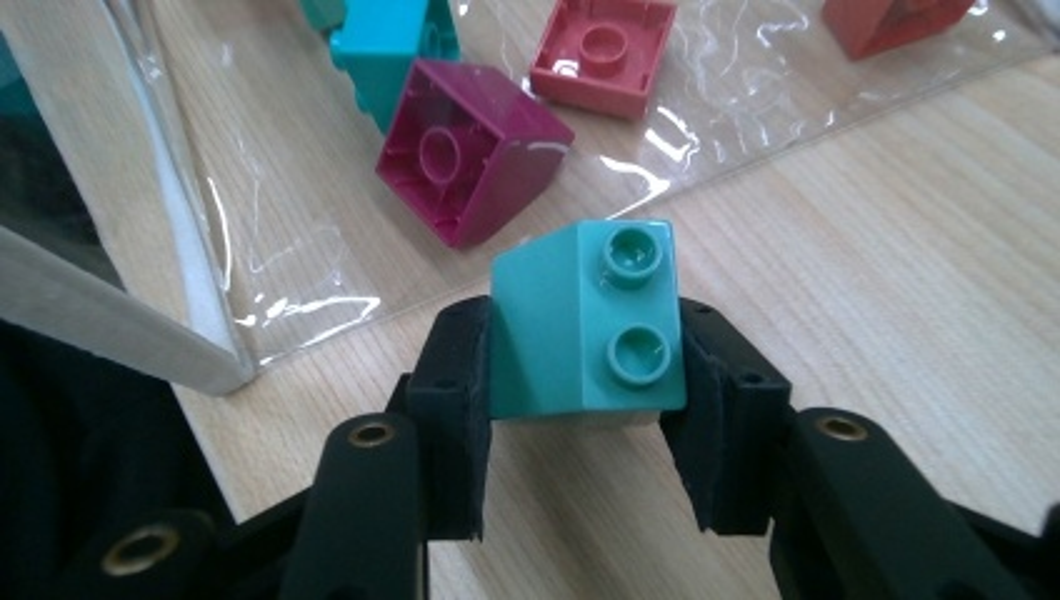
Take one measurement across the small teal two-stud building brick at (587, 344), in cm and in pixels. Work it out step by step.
True size ≈ 2.8 cm
Opposite edges: (587, 223), (587, 411)
Size in pixels = 411 − 223 = 188 px
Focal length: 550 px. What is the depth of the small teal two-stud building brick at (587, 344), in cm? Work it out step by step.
Depth = focal length × true size / size in pixels = 550 × 2.8 / 188 = 8.2 cm
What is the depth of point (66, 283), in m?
0.080
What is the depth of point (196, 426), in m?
0.129
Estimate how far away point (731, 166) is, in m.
0.143
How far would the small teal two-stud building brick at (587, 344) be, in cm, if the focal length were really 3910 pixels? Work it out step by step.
Depth = focal length × true size / size in pixels = 3910 × 2.8 / 188 = 58.2 cm
